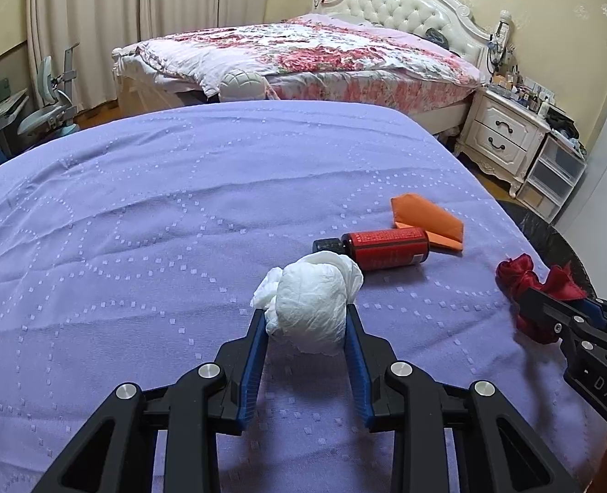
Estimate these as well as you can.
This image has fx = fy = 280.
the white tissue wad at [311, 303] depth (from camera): 0.10 m.
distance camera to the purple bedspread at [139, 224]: 0.18 m.
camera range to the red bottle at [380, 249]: 0.16 m.
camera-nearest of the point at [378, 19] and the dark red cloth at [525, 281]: The dark red cloth at [525, 281].
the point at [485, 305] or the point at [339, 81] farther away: The point at [339, 81].
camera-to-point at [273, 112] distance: 0.32 m.
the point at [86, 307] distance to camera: 0.13 m.
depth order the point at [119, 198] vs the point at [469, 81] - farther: The point at [469, 81].
